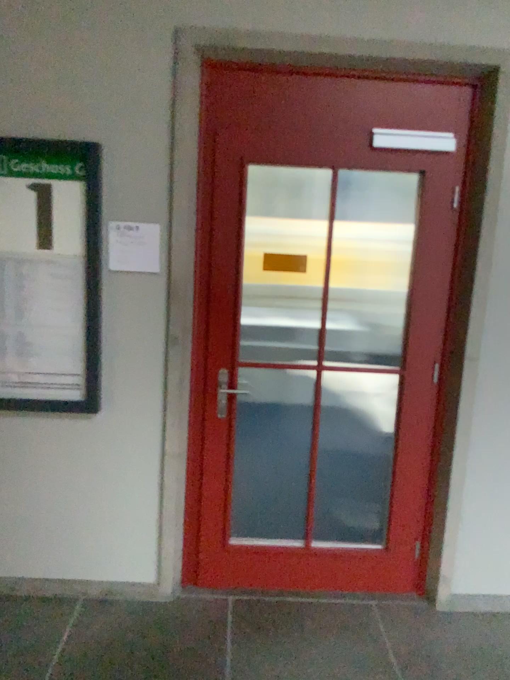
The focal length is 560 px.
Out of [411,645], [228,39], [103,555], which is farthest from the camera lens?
[103,555]

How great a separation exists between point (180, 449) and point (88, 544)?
619 mm

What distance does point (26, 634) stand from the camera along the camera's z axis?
229cm

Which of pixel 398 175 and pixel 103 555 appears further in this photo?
pixel 103 555

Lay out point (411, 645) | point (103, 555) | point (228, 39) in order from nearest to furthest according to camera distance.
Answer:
point (228, 39) → point (411, 645) → point (103, 555)

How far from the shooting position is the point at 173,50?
7.27 feet

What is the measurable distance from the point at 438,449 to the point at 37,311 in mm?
1885

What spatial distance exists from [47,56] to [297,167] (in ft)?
3.57

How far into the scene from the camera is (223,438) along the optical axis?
101 inches

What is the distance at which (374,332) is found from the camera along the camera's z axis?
2.48 meters

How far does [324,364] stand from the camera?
2.49 m

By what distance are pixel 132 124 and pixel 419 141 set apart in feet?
3.94

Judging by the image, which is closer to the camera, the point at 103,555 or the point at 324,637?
the point at 324,637

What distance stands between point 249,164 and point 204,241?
375 millimetres

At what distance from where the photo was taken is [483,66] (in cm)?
230

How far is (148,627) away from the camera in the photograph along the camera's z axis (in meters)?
2.38

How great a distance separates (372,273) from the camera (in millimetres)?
2438

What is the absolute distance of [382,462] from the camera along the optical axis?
8.59ft

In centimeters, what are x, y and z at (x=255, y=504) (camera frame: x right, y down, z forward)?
(0, 80, 262)

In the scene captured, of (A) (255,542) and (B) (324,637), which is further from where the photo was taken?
(A) (255,542)

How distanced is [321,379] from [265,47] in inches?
54.7

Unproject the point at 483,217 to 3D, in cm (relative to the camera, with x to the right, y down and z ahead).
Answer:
(97, -49, 238)

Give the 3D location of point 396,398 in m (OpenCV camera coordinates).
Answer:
(0.64, 0.30, 2.55)
